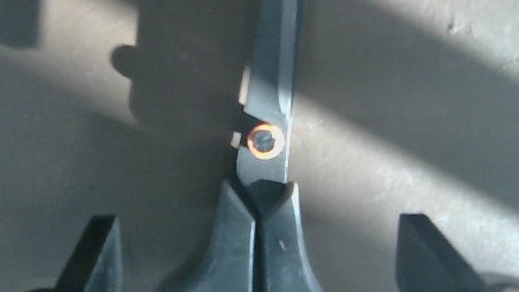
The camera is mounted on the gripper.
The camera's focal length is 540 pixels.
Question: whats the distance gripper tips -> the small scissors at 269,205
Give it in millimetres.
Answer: ~8 millimetres.

